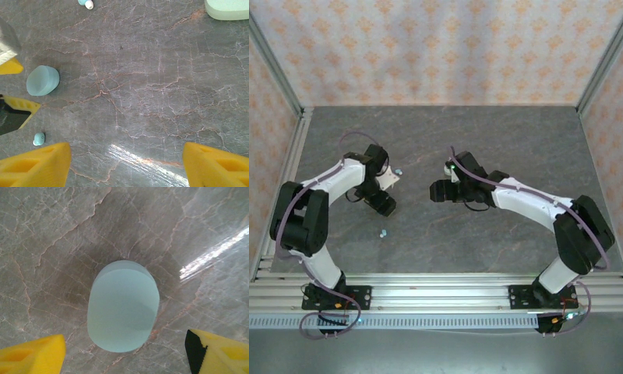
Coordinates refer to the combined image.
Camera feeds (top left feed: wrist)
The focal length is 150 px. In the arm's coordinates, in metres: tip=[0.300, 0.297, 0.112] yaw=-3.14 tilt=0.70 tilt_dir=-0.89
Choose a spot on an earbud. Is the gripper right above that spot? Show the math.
Earbud: at (39, 138)
Spot straight below the gripper: (163, 127)
Offset right in the picture ≈ -0.207 m
Offset up in the picture ≈ -0.032 m
Picture right, in the arm's axes = (cos(yaw), sin(yaw)) = (cos(-3.14), sin(-3.14)) = (-1.000, -0.002)
Picture up, in the arm's axes = (-sin(yaw), cos(yaw)) = (0.002, -1.000)
Move = offset right * picture right + offset up * picture up = -0.207 * (-1.000, -0.002) + (-0.032) * (0.002, -1.000) = (0.207, 0.032) m
Target = tip + move = (0.300, 0.297) + (0.207, 0.032) = (0.507, 0.329) m
Length of the move = sqrt(0.207^2 + 0.032^2) = 0.209 m
Lined up (within 0.02 m)? 0.209 >= 0.02, so no
